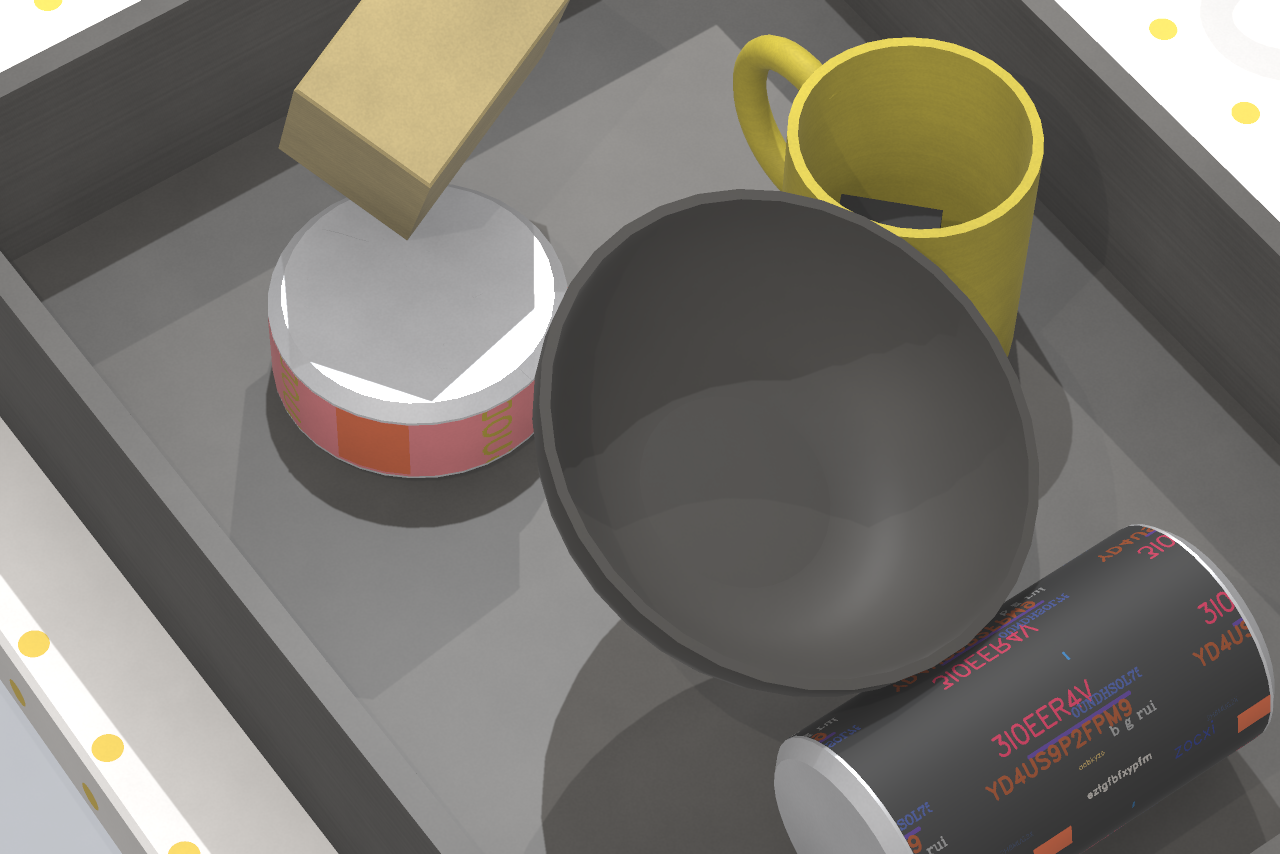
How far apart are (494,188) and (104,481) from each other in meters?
0.17

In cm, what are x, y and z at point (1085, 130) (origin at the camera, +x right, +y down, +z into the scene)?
(12.8, -8.5, 118.0)

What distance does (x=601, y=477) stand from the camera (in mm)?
1083

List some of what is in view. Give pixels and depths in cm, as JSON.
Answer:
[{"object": "can", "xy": [414, 333], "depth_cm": 114.8}]

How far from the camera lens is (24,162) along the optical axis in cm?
117.3

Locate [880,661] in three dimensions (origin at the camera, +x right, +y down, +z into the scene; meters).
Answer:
(0.063, 0.061, 1.070)

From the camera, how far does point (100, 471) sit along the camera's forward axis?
1.11 meters

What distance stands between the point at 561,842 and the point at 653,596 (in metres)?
0.07

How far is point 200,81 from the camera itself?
1198mm

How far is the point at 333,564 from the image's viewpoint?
45.09 inches

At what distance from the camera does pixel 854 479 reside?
111.2 cm

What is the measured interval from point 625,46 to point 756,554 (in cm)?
22.4

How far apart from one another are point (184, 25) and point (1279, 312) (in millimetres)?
321

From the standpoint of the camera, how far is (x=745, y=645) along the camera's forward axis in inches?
42.29

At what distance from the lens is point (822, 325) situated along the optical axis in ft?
3.66

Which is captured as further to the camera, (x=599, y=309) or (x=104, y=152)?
(x=104, y=152)

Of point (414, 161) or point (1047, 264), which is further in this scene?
point (1047, 264)

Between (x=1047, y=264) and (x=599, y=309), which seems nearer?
(x=599, y=309)
